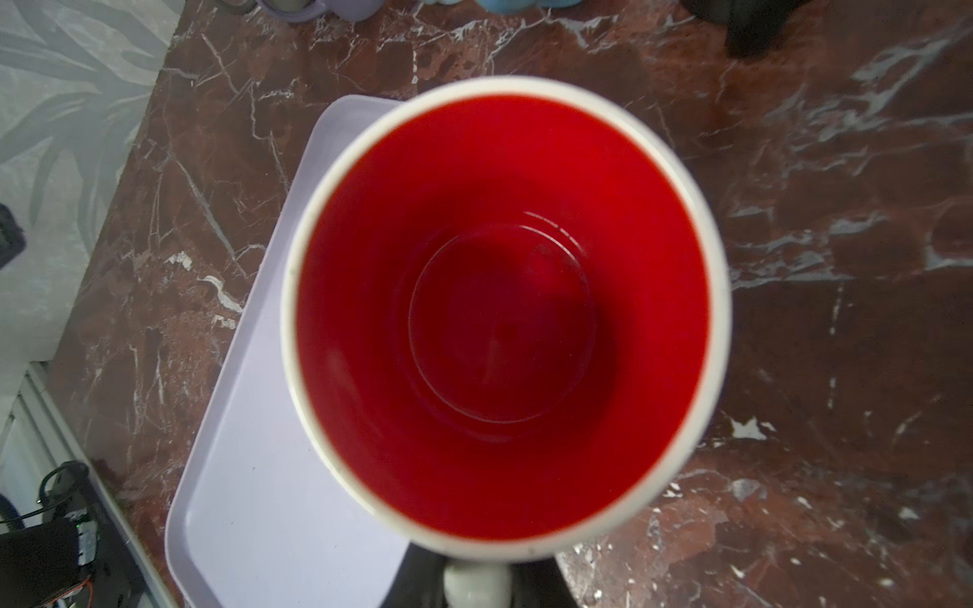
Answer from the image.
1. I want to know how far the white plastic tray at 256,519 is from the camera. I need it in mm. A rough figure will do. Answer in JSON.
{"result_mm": 257}
